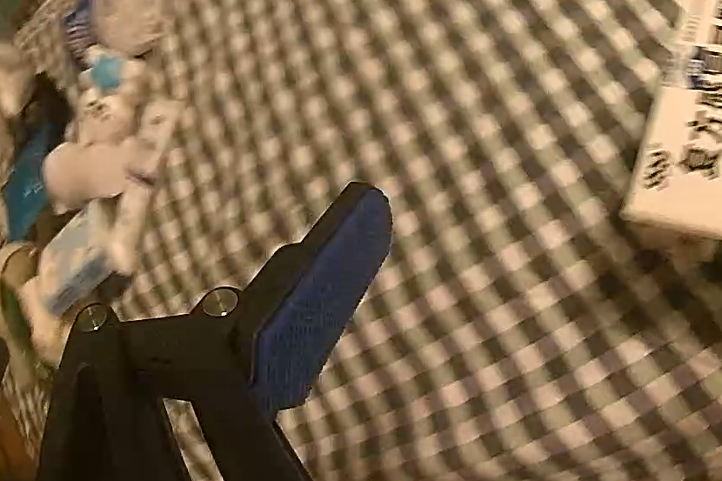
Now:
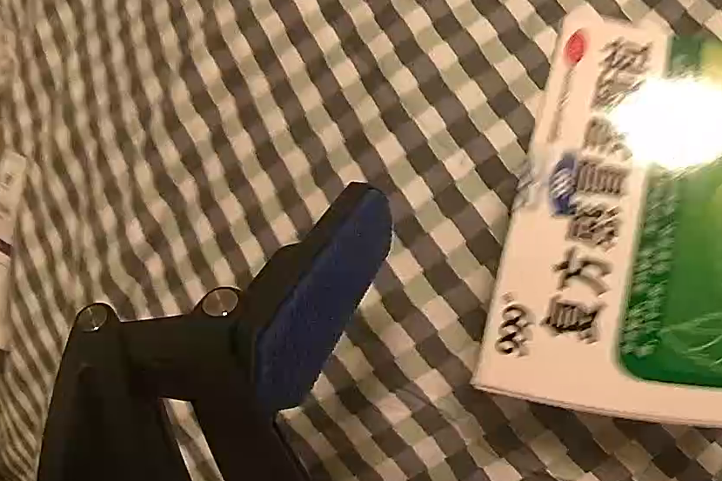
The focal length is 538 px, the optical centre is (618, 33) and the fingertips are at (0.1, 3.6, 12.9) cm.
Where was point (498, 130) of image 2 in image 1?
[643, 65]
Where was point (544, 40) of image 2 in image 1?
out of view
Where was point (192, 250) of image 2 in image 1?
[357, 171]
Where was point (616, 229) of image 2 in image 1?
out of view
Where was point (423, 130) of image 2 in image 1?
[581, 66]
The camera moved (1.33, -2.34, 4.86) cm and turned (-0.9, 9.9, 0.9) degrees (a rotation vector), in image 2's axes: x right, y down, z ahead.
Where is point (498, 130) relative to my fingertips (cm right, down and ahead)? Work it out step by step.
Same point in image 1: (643, 65)
Lens distortion: small
Corrected for the turn = (643, 65) rotated by (0.9, -9.9, -0.9) degrees = (550, 57)
Shift in y = 57 - 130 = -73 px
Pixels from centre = 57 - 33 = 24 px
Depth = (focal length * move down - pixels from centre * move ahead) / shift = (538 * (-2.34) - 24 * 4.86) / (-73) = (-1258.92 - 116.64) / (-73) = -1375.56 / (-73) = 18.8 cm
Right of the camera = (x - centre x) * depth / focal length = (498 - 618) * 18.8 / 538 = -4.2 cm
Down from the camera = (y - centre y) * depth / focal length = (130 - 33) * 18.8 / 538 = 3.4 cm
Offset = (right, down, depth) - fingertips = (-4.2, 3.4, 18.8) - (0.1, 3.6, 12.9) = (-4.3, -0.2, 5.9) cm
Is that point where the fingertips would close? no
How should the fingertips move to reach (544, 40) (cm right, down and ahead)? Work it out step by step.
Same point in image 1: out of view, so can't triangulate
Depth ≈ 20.2 cm
Right of the camera = (x - centre x) * depth / focal length = (544 - 618) * 20.2 / 538 = -2.8 cm
Down from the camera = (y - centre y) * depth / focal length = (40 - 33) * 20.2 / 538 = 0.3 cm
Offset = (right, down, depth) - fingertips = (-2.8, 0.3, 20.2) - (0.1, 3.6, 12.9) = (-2.9, -3.3, 7.3) cm
Is that point where the fingertips would close? no
